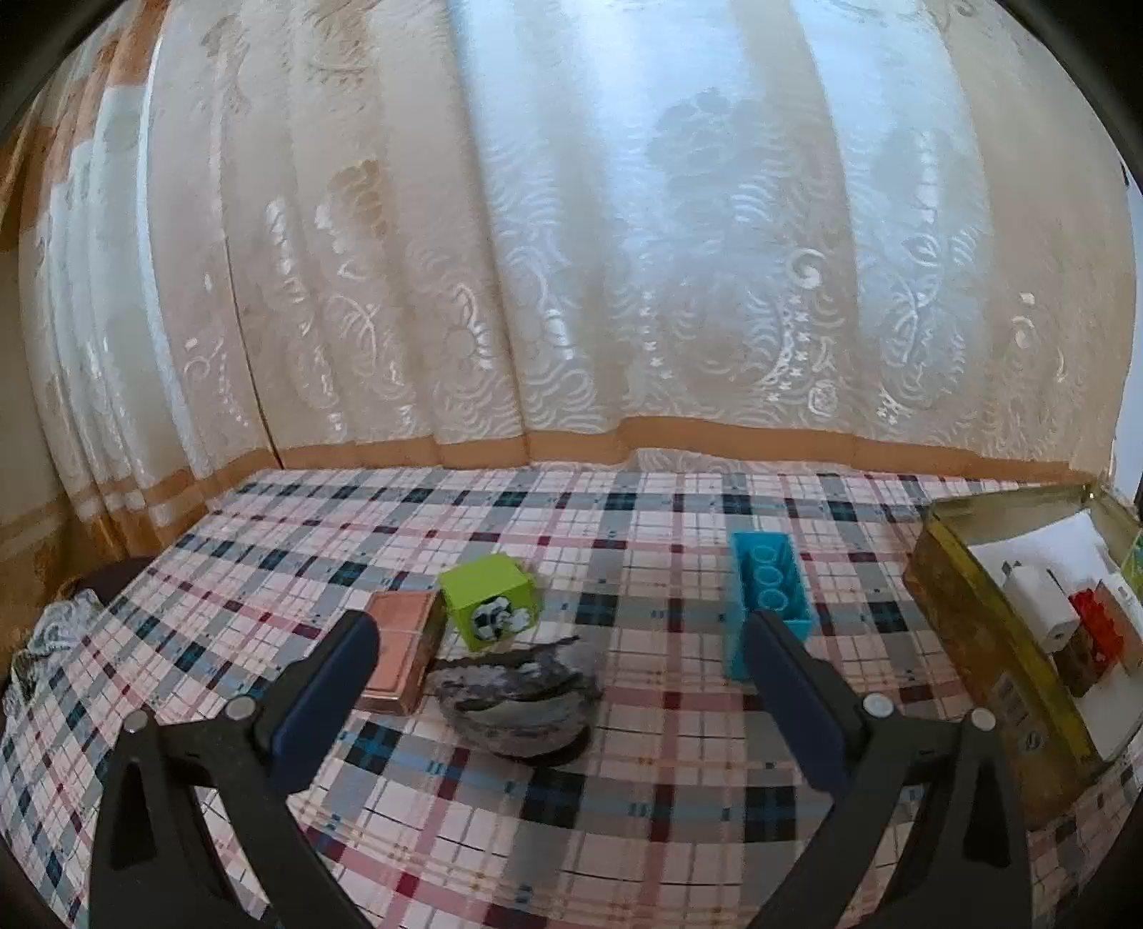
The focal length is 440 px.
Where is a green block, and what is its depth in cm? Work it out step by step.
Pixel: (473, 588)
Opposite edges: (449, 616), (533, 581)
Span in the image = sqrt((533 - 449)^2 + (616 - 581)^2) = 91 px
Physical span: about 4.4 cm
Depth = focal length * physical span / span in the image = 440 * 4.4 / 91 = 21.3 cm
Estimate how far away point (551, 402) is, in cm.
33.8
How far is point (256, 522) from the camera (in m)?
0.34
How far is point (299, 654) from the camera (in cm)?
20.5
